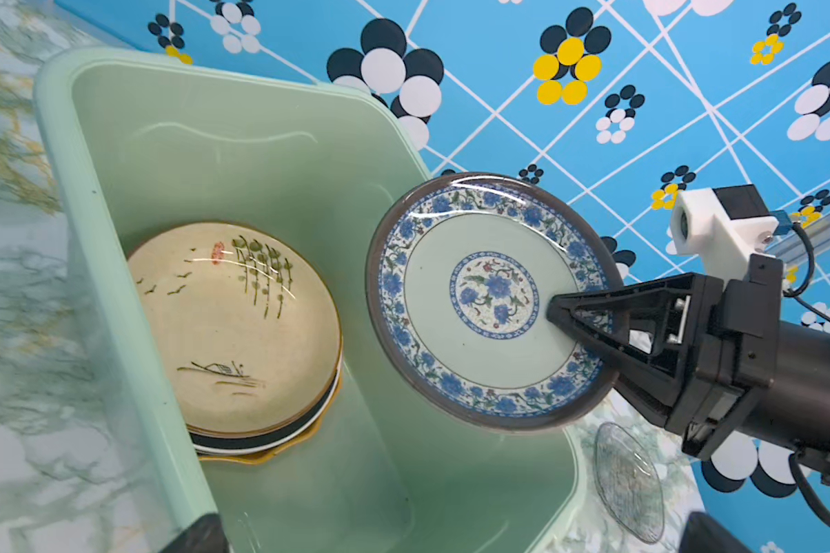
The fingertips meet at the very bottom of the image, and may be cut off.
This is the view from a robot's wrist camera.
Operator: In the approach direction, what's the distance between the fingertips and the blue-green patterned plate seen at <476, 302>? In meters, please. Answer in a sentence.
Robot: Ignoring sideways offset, the blue-green patterned plate seen at <476, 302> is ahead of the fingertips along the tool axis by 0.174 meters.
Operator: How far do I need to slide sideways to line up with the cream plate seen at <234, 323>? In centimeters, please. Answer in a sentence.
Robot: With respect to the gripper tips, the lateral displacement of the cream plate seen at <234, 323> is 17.8 centimeters left.
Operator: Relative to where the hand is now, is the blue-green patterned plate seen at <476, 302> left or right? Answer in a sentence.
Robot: To grasp the blue-green patterned plate seen at <476, 302>, the jaws have to slide right.
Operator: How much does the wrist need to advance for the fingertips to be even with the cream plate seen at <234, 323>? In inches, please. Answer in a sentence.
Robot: The cream plate seen at <234, 323> lies ahead of the gripper tips, along the gripper axis, by 10.7 inches.
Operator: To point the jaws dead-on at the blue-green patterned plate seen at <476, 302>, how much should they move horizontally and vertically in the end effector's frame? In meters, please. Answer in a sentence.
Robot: The alignment correction needed for the blue-green patterned plate seen at <476, 302> in the end effector's frame is 0.019 meters right and 0.048 meters down.
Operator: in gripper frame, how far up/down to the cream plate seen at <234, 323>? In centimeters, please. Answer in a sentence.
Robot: In the tool frame, the vertical correction needed to align with the cream plate seen at <234, 323> is 12.2 centimeters down.
